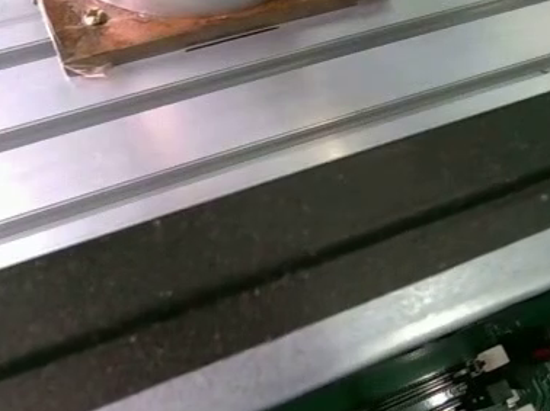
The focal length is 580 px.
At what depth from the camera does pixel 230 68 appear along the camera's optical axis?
0.270 metres

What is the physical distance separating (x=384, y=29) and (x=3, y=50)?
174 millimetres

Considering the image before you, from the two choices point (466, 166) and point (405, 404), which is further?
point (405, 404)

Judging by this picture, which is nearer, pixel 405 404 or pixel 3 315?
pixel 3 315

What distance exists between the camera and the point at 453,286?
51 mm

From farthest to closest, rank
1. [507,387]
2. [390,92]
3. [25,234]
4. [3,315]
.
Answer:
[390,92] > [25,234] > [507,387] > [3,315]

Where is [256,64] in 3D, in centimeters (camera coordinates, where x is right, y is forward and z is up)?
(-0.8, 27.2, 6.4)

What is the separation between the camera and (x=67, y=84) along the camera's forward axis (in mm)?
261

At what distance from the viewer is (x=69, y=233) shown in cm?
23.4

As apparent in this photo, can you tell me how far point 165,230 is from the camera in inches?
1.96

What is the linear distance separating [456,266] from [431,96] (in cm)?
23.3

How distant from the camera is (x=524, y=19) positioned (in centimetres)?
29.3

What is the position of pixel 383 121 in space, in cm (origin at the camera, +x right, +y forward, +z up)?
(5.0, 26.4, 3.8)

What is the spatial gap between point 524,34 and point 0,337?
30.1 centimetres

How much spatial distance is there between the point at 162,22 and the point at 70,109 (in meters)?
0.056

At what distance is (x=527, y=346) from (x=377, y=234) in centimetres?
16.0

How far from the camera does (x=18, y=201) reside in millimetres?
237

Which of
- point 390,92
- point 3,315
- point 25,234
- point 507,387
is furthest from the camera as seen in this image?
point 390,92

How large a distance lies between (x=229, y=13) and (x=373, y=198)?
0.236 metres

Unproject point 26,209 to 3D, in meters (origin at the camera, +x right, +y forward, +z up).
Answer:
(-0.098, 0.236, -0.002)

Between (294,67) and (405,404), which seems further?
(294,67)

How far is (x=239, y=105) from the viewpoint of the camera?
26.2cm

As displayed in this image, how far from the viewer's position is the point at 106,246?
0.161 ft
